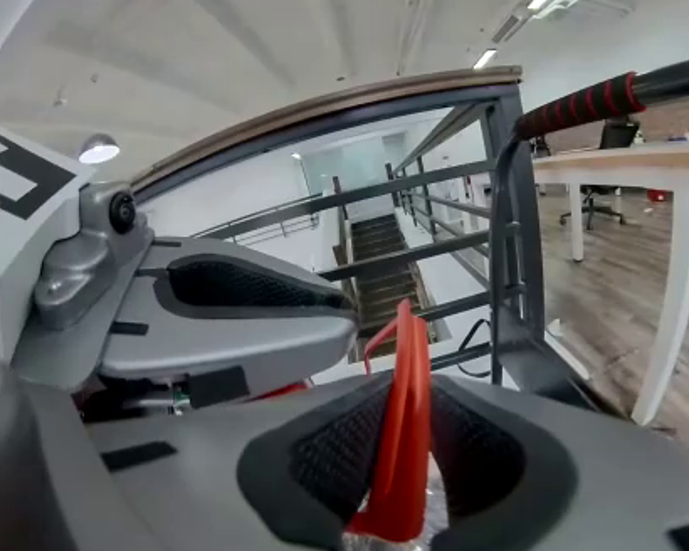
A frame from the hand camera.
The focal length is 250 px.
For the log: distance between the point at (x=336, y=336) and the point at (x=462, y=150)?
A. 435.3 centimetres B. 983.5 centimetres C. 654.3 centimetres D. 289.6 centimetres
C
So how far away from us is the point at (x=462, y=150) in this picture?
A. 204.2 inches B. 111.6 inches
A
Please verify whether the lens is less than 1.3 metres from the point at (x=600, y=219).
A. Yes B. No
B
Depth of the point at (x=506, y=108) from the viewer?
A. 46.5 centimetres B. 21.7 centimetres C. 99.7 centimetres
A
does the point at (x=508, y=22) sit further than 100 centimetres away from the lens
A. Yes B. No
A
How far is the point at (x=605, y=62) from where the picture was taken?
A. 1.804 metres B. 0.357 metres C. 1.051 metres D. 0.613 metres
A
